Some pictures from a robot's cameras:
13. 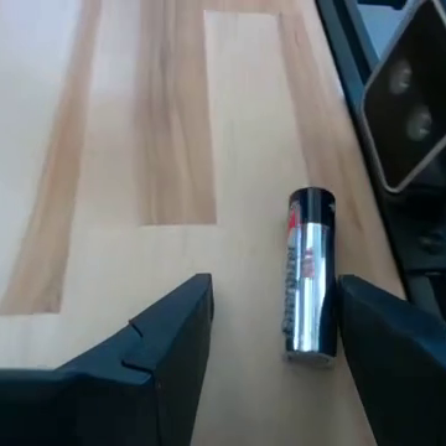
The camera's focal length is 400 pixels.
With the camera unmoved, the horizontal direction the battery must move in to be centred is left.
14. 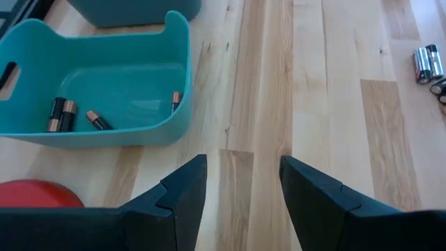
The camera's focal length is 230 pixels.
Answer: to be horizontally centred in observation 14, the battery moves left.
